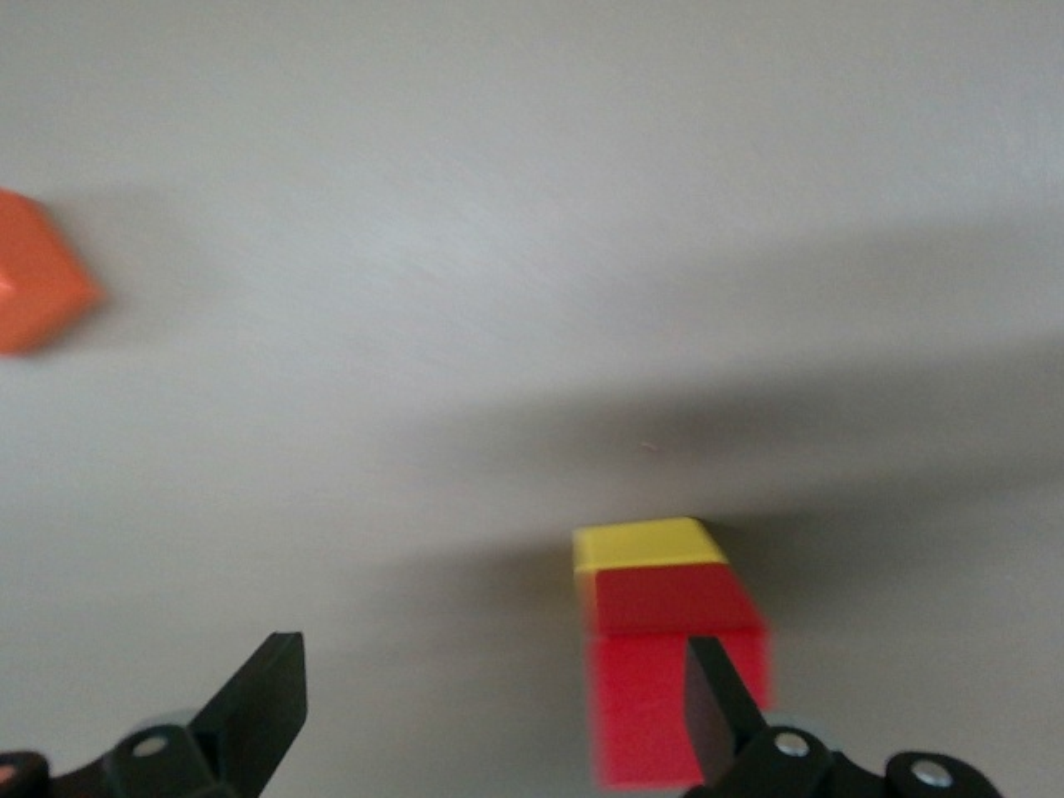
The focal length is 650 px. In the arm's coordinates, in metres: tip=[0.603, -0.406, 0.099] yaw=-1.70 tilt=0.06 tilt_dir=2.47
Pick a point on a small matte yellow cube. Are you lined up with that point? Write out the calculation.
Small matte yellow cube: at (647, 546)
Where the gripper would land: (521, 515)
Error right in the picture ~ 0.050 m
Error up in the picture ~ -0.006 m
Picture right, in the arm's axes = (cos(yaw), sin(yaw)) = (cos(-1.70), sin(-1.70)) = (-0.129, -0.992)
Picture up, in the arm's axes = (-sin(yaw), cos(yaw)) = (0.992, -0.129)
Move = error right * picture right + error up * picture up = 0.050 * (-0.129, -0.992) + (-0.006) * (0.992, -0.129) = (-0.012, -0.049) m
Target = tip + move = (0.603, -0.406) + (-0.012, -0.049) = (0.591, -0.455) m
Length of the move = sqrt((-0.012)**2 + (-0.049)**2) = 0.050 m
Lined up (within 0.02 m)? 0.050 >= 0.02, so no
